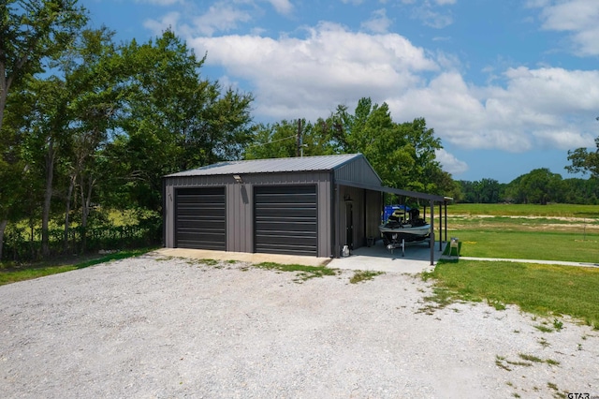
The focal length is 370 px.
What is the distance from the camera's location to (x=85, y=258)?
12.3 m

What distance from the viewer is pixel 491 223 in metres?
32.2

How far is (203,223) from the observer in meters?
13.7

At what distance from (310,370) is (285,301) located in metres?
2.94

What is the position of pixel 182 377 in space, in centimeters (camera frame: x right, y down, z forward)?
(-128, 195, 403)

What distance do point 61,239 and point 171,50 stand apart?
1160 centimetres

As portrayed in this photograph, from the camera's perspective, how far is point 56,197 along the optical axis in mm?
13523

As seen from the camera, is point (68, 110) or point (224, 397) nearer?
point (224, 397)

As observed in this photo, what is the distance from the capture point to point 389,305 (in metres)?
6.78

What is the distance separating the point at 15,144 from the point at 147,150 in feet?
14.1

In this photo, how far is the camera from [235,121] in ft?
70.4

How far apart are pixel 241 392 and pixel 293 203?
860cm

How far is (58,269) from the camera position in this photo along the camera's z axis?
10.5 metres

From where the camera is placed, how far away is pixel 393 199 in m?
28.1

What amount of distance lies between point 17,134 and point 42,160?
1303mm

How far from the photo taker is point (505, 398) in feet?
11.7

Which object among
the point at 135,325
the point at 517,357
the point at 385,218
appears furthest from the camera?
the point at 385,218

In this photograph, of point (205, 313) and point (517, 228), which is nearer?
point (205, 313)

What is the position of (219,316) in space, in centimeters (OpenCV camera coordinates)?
(-135, 196, 620)

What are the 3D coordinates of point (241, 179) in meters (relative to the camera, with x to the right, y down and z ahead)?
(-2.04, -0.70, 12.85)

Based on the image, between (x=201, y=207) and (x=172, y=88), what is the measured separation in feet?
27.1

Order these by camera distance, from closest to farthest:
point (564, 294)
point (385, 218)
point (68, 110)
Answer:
point (564, 294)
point (68, 110)
point (385, 218)
